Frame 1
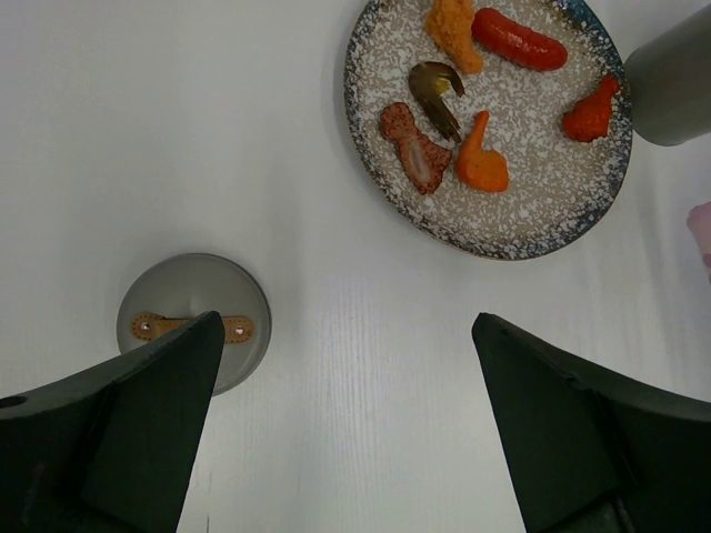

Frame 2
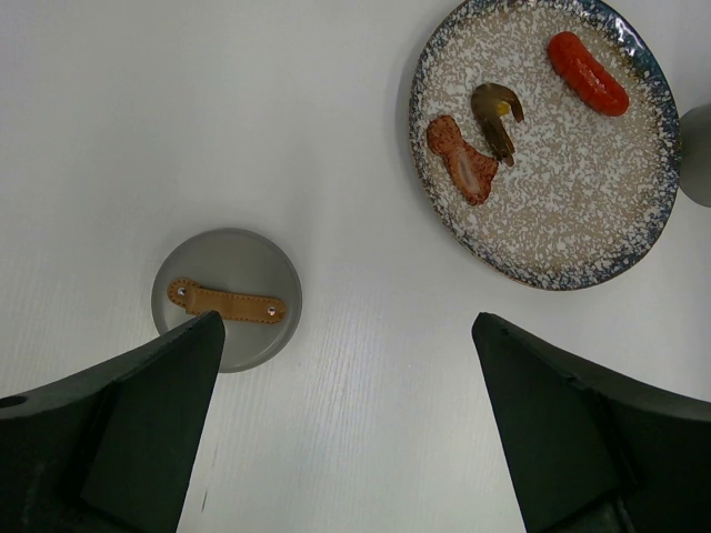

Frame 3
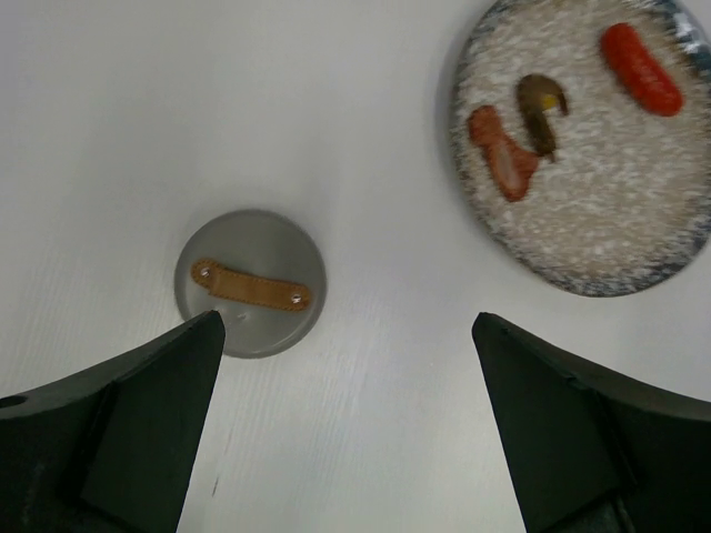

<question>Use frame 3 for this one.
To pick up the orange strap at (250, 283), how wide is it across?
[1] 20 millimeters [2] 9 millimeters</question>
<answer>1</answer>
